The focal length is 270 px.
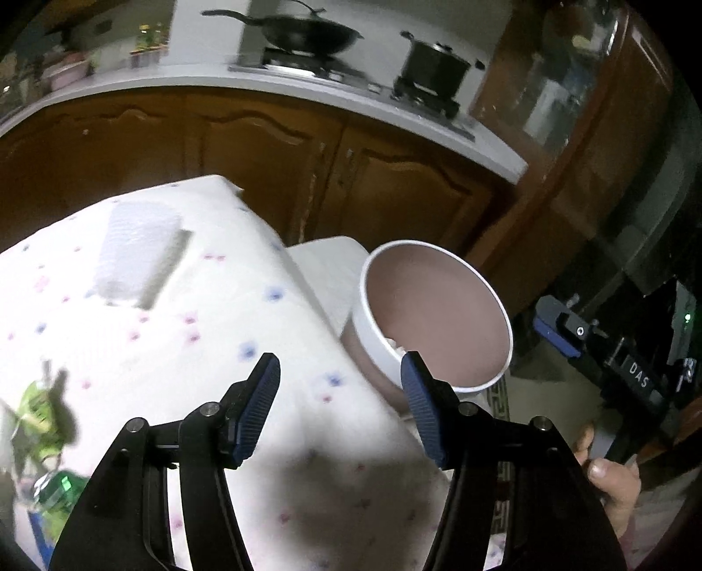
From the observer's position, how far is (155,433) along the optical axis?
65mm

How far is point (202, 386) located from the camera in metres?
0.183

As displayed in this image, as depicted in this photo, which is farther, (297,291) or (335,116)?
(335,116)

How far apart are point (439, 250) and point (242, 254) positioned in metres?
0.248

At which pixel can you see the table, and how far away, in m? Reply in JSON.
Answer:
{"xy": [197, 333], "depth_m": 0.208}

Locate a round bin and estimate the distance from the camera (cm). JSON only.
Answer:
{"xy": [443, 316], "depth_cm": 38.8}

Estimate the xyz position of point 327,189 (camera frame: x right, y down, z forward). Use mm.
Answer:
(-29, -274, 711)

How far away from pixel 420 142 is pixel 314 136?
26.2cm

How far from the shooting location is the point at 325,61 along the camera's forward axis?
624 millimetres

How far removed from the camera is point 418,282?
1.249ft

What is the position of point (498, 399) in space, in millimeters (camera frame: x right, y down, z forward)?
(751, 518, 1029)

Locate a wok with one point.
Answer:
(303, 34)

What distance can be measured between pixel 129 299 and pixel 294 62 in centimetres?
83.5

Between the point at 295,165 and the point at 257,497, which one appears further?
the point at 295,165

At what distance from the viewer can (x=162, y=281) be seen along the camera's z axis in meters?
0.226

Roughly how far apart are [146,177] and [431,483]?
106.1 centimetres

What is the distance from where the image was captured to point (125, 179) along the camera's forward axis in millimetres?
704

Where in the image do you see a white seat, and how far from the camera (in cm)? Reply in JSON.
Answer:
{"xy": [333, 268], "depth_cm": 60.3}

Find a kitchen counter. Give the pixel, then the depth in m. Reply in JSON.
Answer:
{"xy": [306, 83], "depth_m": 0.528}

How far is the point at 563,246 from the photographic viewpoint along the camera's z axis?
55.5 cm

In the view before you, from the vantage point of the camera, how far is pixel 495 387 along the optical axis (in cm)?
106.7

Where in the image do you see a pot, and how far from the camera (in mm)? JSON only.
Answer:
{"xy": [434, 66], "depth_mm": 576}

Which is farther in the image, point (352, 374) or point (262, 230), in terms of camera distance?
point (262, 230)
